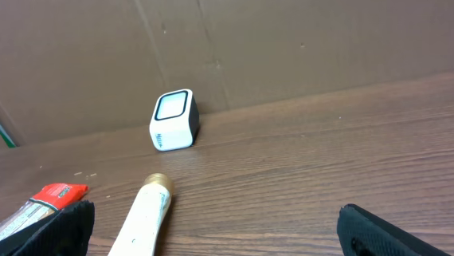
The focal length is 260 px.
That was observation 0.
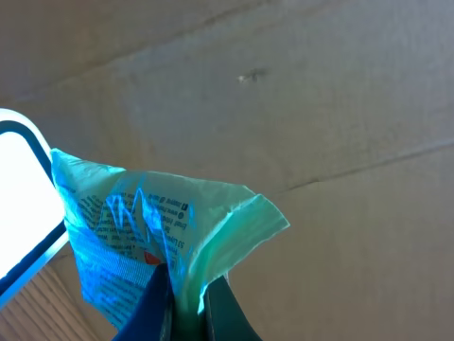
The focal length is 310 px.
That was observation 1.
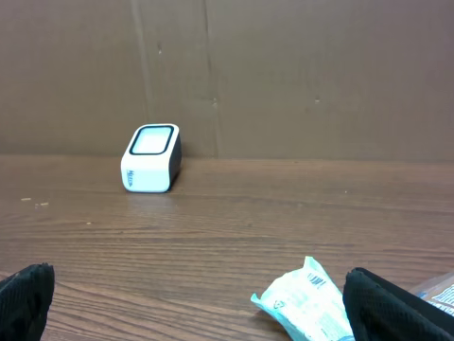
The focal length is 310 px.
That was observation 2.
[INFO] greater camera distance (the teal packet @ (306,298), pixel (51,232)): pixel (51,232)
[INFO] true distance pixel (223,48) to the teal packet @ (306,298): 46.6 cm
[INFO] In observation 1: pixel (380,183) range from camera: 26.5 cm
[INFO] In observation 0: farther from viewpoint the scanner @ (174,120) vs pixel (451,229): the scanner @ (174,120)
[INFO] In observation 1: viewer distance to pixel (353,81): 23.4 cm
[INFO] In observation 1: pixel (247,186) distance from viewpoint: 26.1 cm
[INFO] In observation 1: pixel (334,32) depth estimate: 22.4 cm
